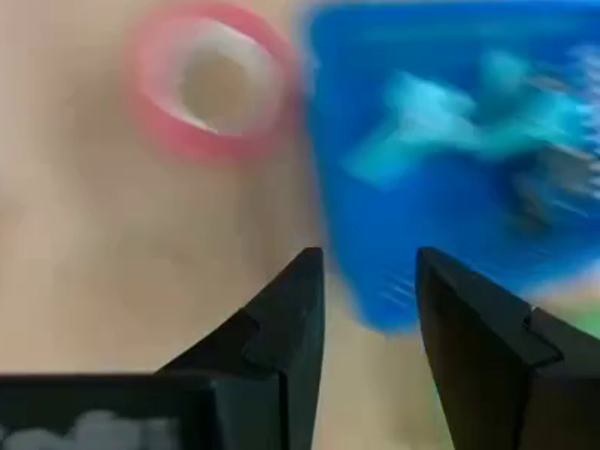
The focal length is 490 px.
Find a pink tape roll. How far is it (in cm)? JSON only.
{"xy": [185, 29], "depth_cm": 18.6}
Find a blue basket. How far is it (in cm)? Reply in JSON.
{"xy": [421, 36], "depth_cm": 20.3}
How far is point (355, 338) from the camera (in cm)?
21.9
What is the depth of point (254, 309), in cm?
7.7
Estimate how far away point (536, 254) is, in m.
0.22
